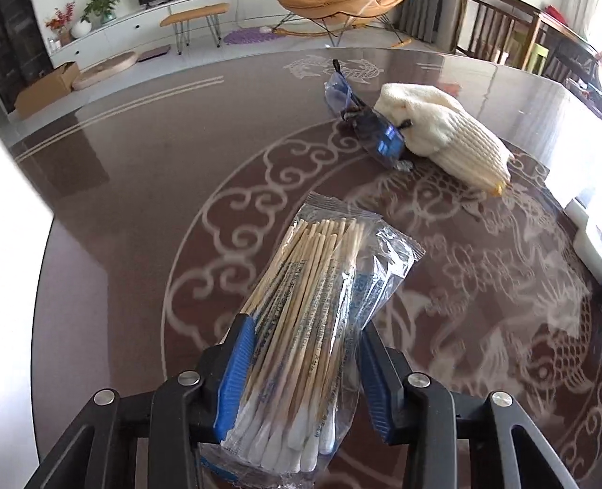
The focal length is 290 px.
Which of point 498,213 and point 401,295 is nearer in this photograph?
point 401,295

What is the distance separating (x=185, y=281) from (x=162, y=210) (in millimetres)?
58

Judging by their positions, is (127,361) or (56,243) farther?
(56,243)

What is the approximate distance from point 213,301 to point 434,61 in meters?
0.435

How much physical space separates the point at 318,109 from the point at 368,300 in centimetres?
19.1

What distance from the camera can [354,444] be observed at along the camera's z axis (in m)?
0.103

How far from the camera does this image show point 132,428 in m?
0.059

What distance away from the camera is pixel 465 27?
1526mm

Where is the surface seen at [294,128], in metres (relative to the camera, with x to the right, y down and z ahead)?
(-0.005, -0.093, 0.221)

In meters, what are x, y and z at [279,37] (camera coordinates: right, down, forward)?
(-0.155, -1.502, 1.720)

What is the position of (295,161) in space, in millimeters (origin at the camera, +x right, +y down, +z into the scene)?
(-4, -58, 198)

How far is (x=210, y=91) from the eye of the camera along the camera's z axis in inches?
10.44

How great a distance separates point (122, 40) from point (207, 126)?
2.658m

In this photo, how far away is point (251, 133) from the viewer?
21.9 cm

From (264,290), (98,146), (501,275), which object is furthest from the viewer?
(98,146)

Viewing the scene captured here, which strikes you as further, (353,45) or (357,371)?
(353,45)

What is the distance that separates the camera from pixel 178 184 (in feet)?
0.616

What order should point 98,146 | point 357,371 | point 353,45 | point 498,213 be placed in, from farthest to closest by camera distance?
point 353,45 → point 98,146 → point 498,213 → point 357,371

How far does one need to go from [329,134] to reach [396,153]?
58 mm

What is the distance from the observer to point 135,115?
0.821ft

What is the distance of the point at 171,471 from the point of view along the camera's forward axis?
0.042m

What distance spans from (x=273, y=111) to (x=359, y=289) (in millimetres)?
189

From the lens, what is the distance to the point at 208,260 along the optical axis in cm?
15.4
